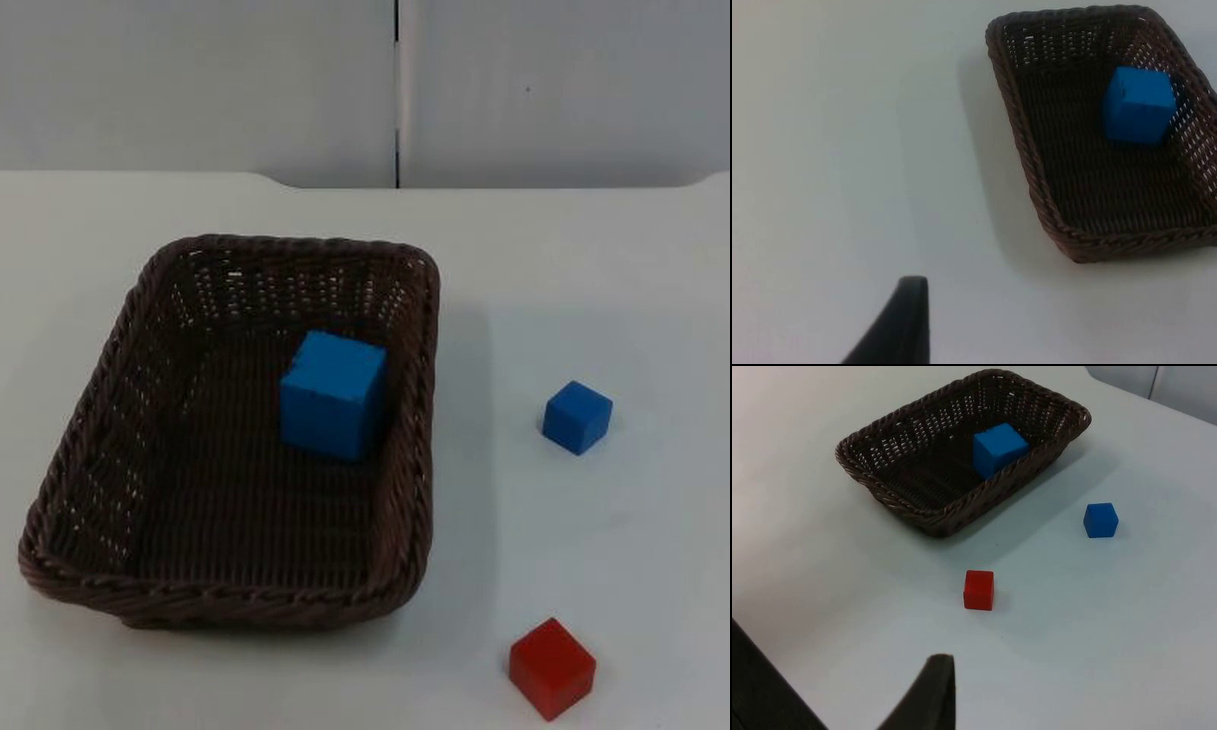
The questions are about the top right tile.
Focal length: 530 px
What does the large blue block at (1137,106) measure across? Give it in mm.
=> 73
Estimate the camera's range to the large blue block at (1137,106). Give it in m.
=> 0.484
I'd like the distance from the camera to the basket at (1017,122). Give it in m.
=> 0.458
